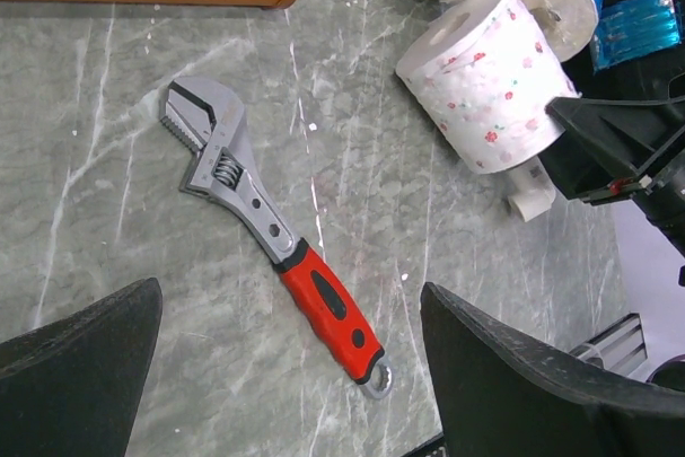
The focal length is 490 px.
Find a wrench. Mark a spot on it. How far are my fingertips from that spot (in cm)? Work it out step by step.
Where the fingertips would meet: at (289, 291), depth ≈ 14.9 cm
Wrench: at (202, 113), depth ≈ 27.9 cm
Ahead = object depth - fingertip depth = 27.9 - 14.9 = 13.0 cm
Right of the fingertips ≈ -5.5 cm
Down from the fingertips ≈ -8.7 cm
Straight-line distance = sqrt(ahead^2 + right^2 + down^2) = sqrt(13.0^2 + (-5.5)^2 + (-8.7)^2) = 16.6 cm
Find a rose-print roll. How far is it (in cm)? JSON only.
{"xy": [481, 73], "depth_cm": 36.6}
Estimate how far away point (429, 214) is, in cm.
43.3
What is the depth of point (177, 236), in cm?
27.7
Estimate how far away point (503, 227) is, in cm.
51.6
